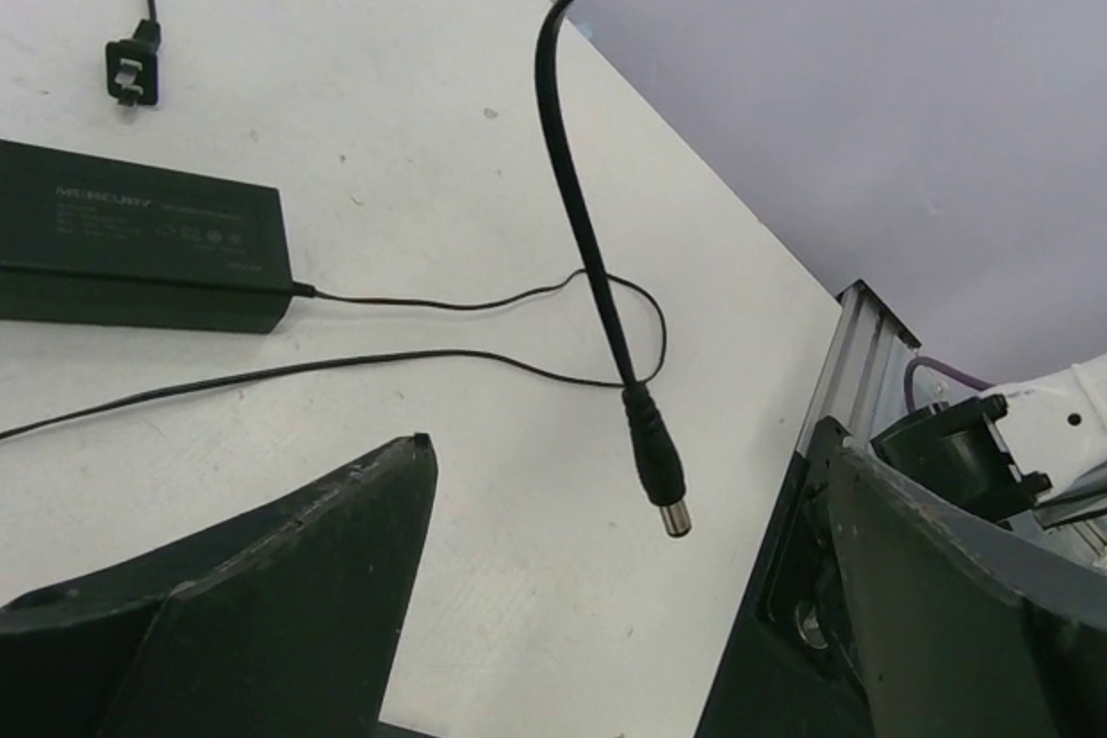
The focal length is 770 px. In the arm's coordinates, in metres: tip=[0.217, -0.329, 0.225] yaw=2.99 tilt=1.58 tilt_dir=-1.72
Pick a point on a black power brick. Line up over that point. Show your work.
Black power brick: pixel (109, 243)
Where the gripper would land: (274, 708)
Offset right in the image: about -0.117 m
Offset up in the image: about 0.134 m
Image right, in the arm's axes = (cos(yaw), sin(yaw)) = (cos(2.99), sin(2.99)) = (-0.989, 0.151)
Image up, in the arm's axes = (-sin(yaw), cos(yaw)) = (-0.151, -0.989)
Move = offset right * image right + offset up * image up = -0.117 * (-0.989, 0.151) + 0.134 * (-0.151, -0.989) = (0.095, -0.150) m
New position = tip + move = (0.217, -0.329) + (0.095, -0.150) = (0.312, -0.479) m
Distance to move = sqrt(0.095^2 + (-0.150)^2) = 0.178 m
Lined up before moving (within 0.02 m)? 0.178 >= 0.02, so no
